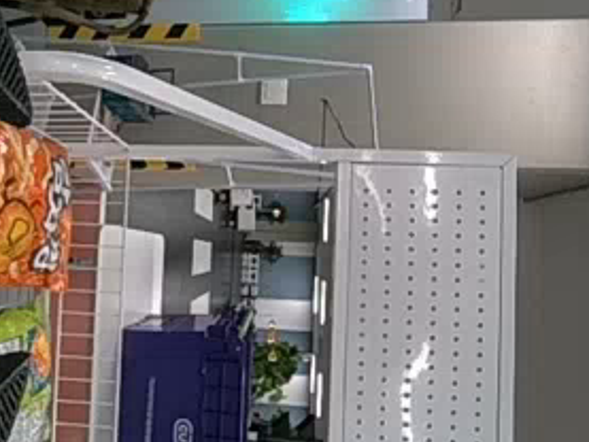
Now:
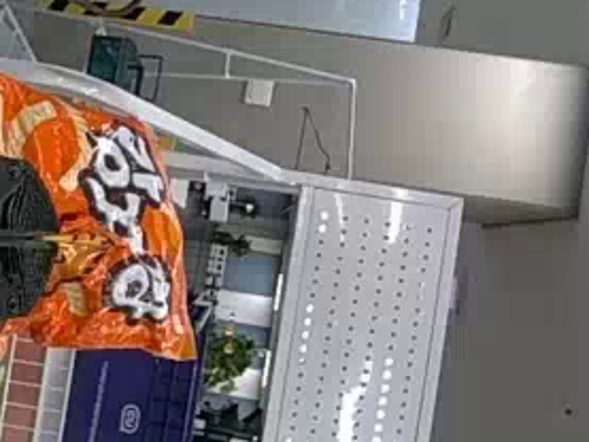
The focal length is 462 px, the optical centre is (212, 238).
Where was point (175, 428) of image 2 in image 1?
[230, 439]
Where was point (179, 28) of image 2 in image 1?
[187, 39]
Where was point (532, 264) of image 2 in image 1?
[585, 232]
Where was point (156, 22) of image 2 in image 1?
[163, 36]
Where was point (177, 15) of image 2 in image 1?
[183, 27]
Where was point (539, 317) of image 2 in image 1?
out of view
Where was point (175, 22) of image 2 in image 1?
[182, 34]
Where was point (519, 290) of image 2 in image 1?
[574, 261]
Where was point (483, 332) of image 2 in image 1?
[540, 310]
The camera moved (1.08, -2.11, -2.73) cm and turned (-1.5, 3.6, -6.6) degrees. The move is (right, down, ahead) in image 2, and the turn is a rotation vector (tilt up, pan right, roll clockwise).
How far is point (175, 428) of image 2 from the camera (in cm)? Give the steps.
Same point in image 1: (230, 439)
Lens distortion: small
With the camera's turn undone = (230, 439) rotated by (1.5, -3.6, 6.6) degrees = (179, 424)
Shift in x = 179 - 175 = 4 px, too small to triangulate
Estimated depth ~ 114.3 cm
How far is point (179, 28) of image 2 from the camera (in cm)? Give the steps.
Same point in image 1: (187, 39)
Lens distortion: small
With the camera's turn undone = (187, 39) rotated by (1.5, -3.6, 6.6) degrees = (182, 20)
Shift in y = 20 - 28 = -8 px, too small to triangulate
Estimated depth ~ 226.0 cm
